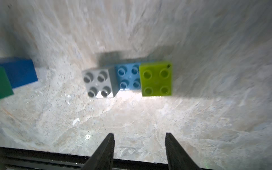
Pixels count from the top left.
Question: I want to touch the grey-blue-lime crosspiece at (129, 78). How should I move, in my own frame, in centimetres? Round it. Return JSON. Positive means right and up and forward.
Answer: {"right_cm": -1, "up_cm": 4, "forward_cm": 5}

